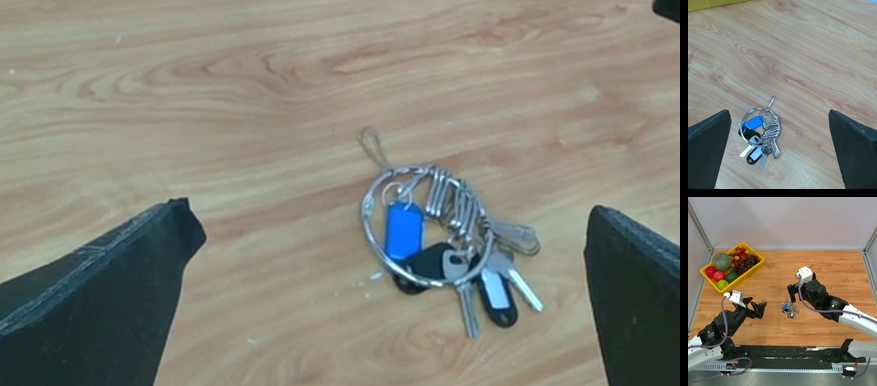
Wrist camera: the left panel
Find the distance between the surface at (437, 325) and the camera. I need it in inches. approximately 15.8 in
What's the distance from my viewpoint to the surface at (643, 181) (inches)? approximately 19.4 in
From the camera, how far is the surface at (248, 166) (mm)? approximately 421 mm
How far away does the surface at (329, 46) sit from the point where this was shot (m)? approximately 0.483 m
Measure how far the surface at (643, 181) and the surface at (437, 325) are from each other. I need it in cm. approximately 20.6 cm
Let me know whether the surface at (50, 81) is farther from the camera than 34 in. no
